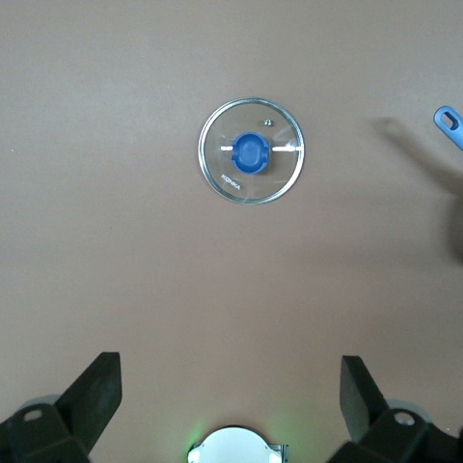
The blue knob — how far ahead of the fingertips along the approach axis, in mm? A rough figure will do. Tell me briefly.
413 mm.
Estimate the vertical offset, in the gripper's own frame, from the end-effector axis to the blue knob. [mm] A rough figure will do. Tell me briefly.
A correction of 157 mm up.
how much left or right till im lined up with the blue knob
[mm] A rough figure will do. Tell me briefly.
3 mm to the right.
